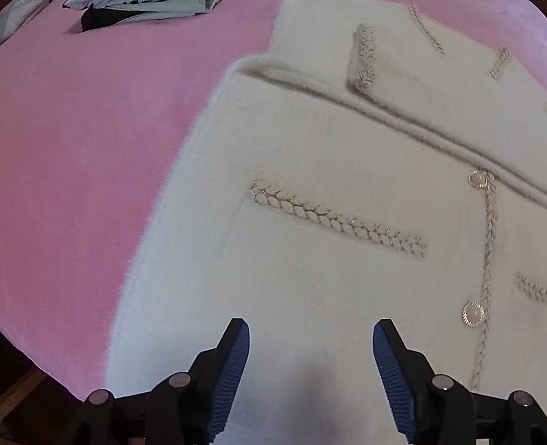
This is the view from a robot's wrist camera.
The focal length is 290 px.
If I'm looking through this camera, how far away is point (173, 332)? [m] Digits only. 0.199
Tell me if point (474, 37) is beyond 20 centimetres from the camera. yes
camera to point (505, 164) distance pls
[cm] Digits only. 23.2
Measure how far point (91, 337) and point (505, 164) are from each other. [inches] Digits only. 17.5
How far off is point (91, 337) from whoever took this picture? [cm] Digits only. 20.3
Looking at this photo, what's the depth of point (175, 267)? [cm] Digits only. 21.6
